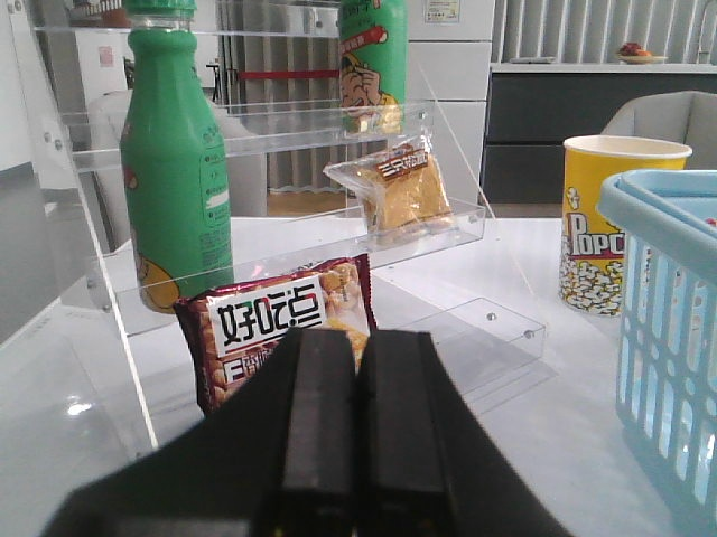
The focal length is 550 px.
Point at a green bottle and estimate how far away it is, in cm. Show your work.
Position in the image: (174, 169)
Endpoints: (121, 159), (224, 148)
Span in pixels = √((224 - 121)² + (159 - 148)²) = 104 px
Real span ≈ 6.3 cm
Distance = focal length × real span / span in pixels = 550 × 6.3 / 104 = 33.3 cm
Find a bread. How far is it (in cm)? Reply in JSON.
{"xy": [406, 192], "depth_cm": 48.9}
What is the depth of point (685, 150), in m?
0.547
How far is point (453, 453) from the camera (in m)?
0.076
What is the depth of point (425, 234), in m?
0.492
